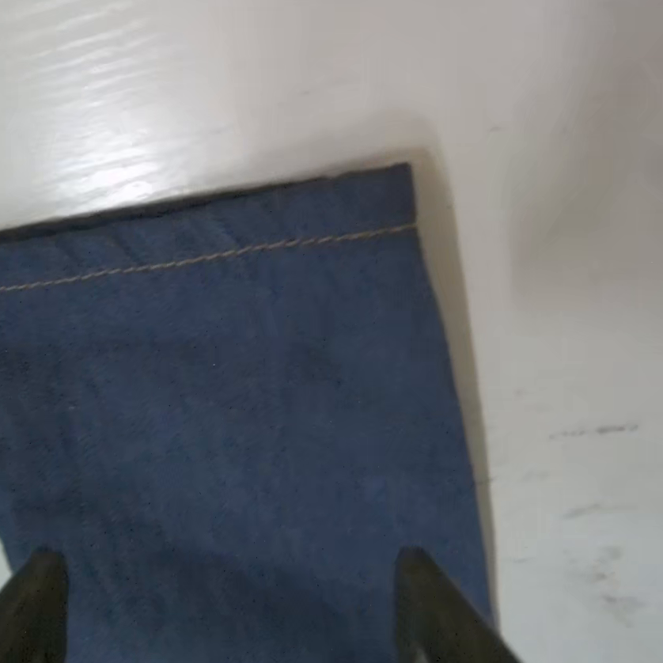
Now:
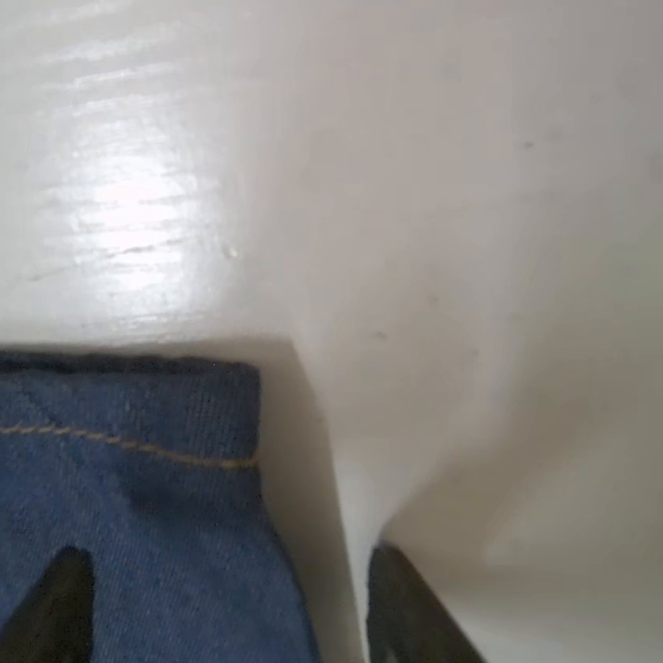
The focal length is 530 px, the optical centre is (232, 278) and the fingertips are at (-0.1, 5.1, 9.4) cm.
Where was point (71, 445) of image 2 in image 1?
[251, 261]
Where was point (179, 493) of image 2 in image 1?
[346, 281]
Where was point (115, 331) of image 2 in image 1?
[279, 166]
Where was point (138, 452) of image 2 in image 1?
[316, 245]
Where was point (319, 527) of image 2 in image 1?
[452, 291]
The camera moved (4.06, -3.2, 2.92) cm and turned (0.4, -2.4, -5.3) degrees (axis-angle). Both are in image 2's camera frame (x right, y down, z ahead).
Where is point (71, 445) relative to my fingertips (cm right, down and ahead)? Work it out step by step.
Match in image 1: (251, 261)
Lens distortion: small
Without the rotation = (251, 261) rotated by (-0.4, 2.4, 5.3) degrees = (275, 268)
Disparity in x = 275 - 71 = 204 px
Pixels from centre = 275 - 232 = 43 px
Depth = (focal length * move right - pixels from centre * move ahead) / disparity = (530 * 4.06 - 43 * 2.92) / 204 = (2151.8 - 125.56) / 204 = 2026.24 / 204 = 9.9 cm
Right of the camera: about -3.0 cm
Down from the camera: about 2.9 cm
From the fingertips = (right, down, depth) - fingertips = (-3.0, 2.9, 9.9) - (-0.1, 5.1, 9.4) = (-2.9, -2.2, 0.5) cm
Between the fingers? maybe
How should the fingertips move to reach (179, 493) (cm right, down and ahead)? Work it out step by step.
Match in image 1: (346, 281)
Lens distortion: small
Without the rotation = (346, 281) rotated by (-0.4, 2.4, 5.3) degrees = (368, 296)
Disparity in y = 296 - 493 = -197 px
Pixels from centre = 296 - 278 = 18 px
Depth = (focal length * move down - pixels from centre * move ahead) / disparity = (530 * (-3.2) - 18 * 2.92) / (-197) = (-1696 - 52.56) / (-197) = -1748.56 / (-197) = 8.9 cm
Right of the camera: about -0.9 cm
Down from the camera: about 3.4 cm
From the fingertips = (right, down, depth) - fingertips = (-0.9, 3.4, 8.9) - (-0.1, 5.1, 9.4) = (-0.8, -1.7, -0.5) cm
Between the fingers? maybe
